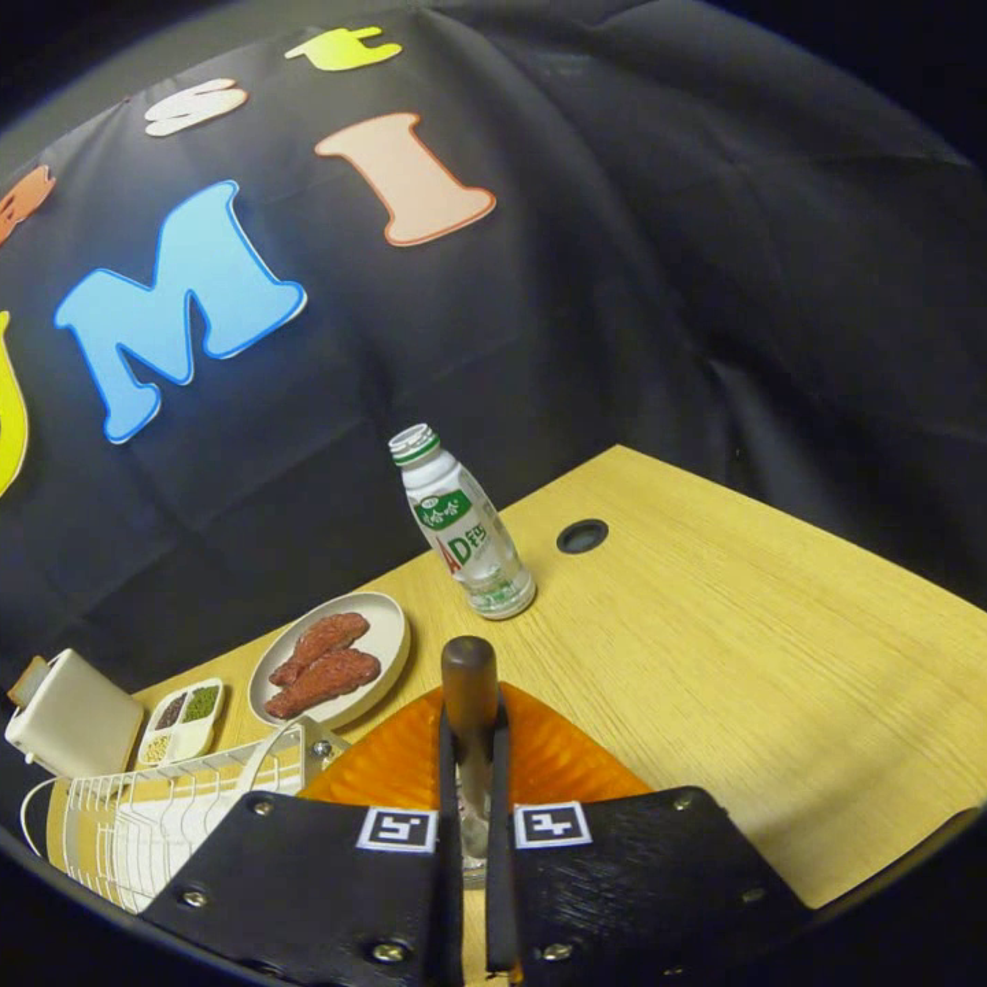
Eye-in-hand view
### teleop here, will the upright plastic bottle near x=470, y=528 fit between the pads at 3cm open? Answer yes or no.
No.

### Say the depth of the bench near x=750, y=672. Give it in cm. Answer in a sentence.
The depth is 21.8cm.

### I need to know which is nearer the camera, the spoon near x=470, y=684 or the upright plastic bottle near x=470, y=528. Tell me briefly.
The spoon, it seems.

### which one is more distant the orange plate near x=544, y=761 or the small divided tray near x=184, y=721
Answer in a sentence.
I'd go with the small divided tray.

